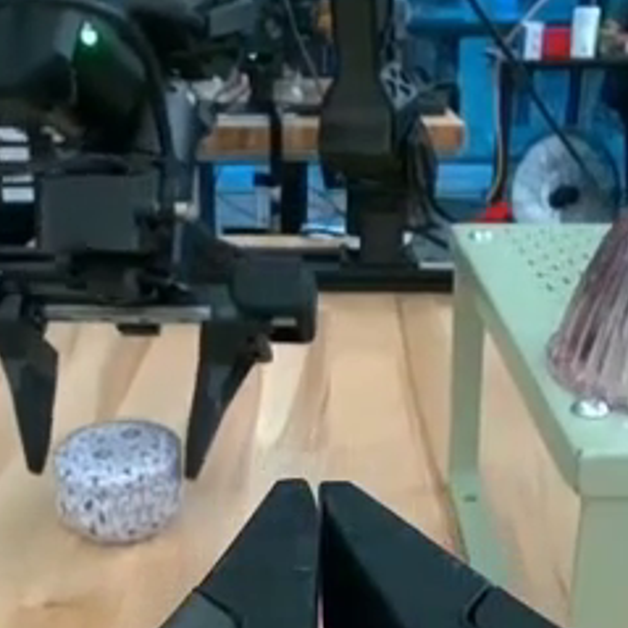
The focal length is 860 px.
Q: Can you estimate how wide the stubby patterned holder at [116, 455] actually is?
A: 5.8 cm.
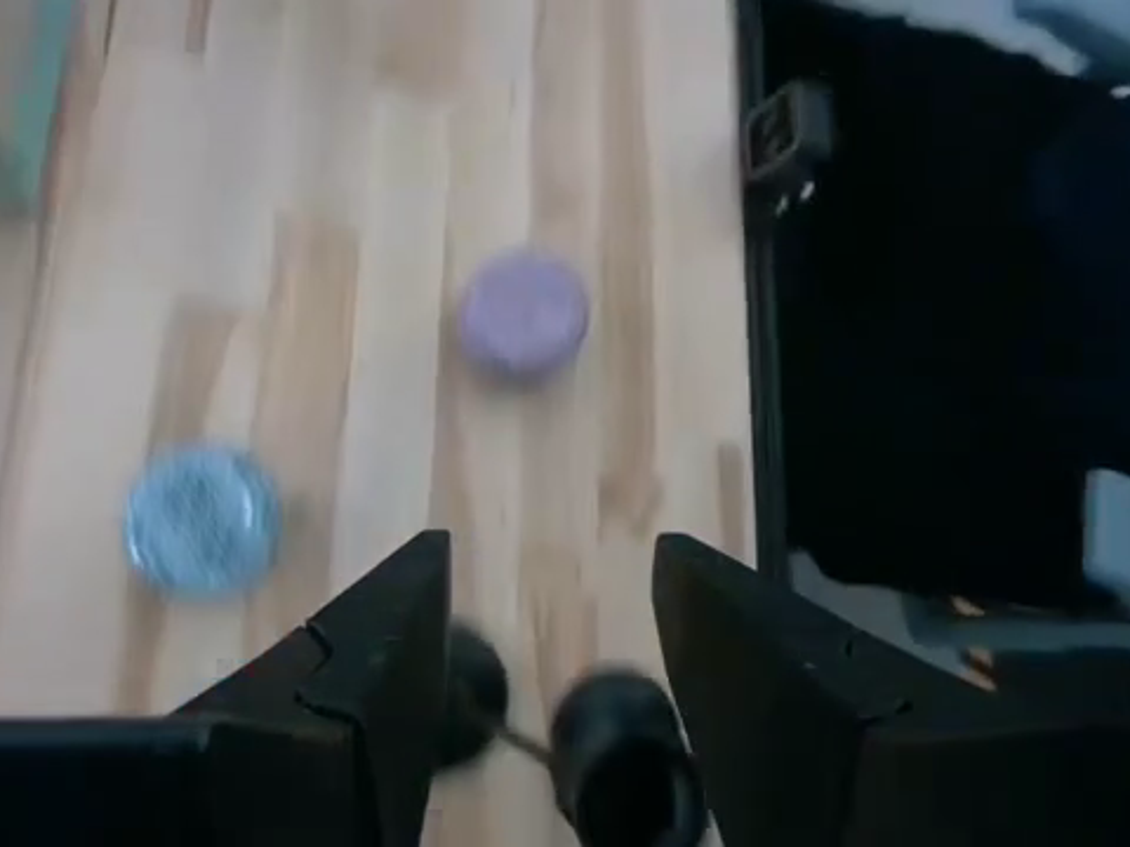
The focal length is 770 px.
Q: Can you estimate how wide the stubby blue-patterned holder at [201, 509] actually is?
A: 6.2 cm.
